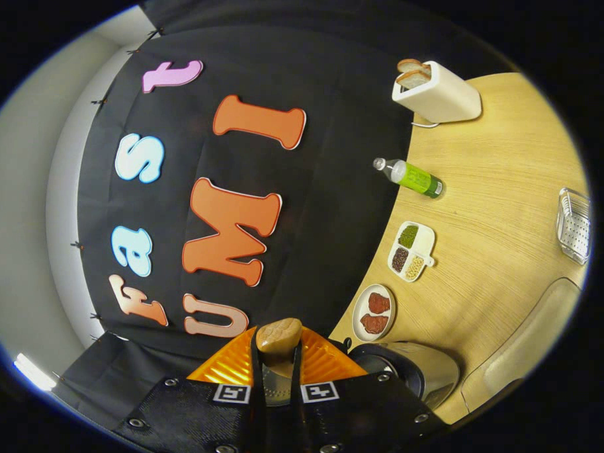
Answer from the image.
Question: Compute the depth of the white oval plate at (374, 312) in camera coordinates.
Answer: 65.0 centimetres

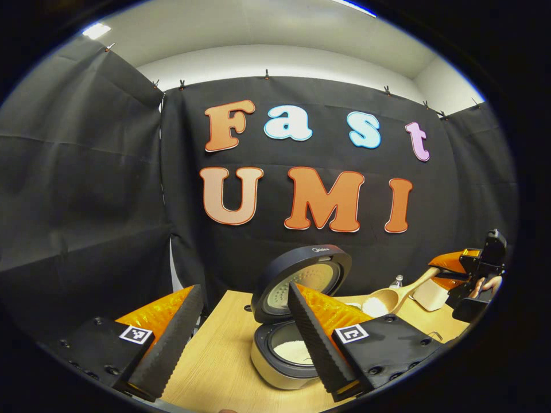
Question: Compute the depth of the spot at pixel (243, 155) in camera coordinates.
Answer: 87.8 centimetres

